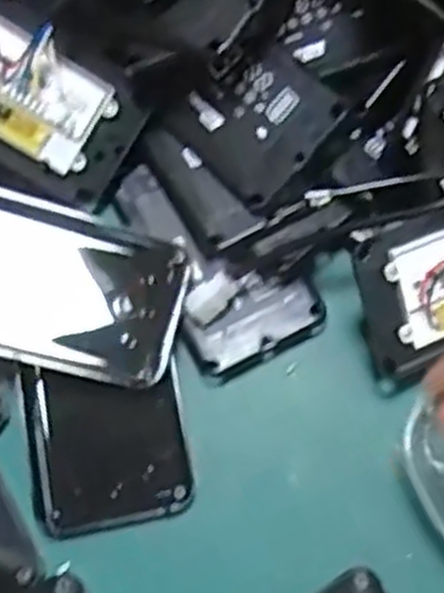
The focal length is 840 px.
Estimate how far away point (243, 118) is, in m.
0.514
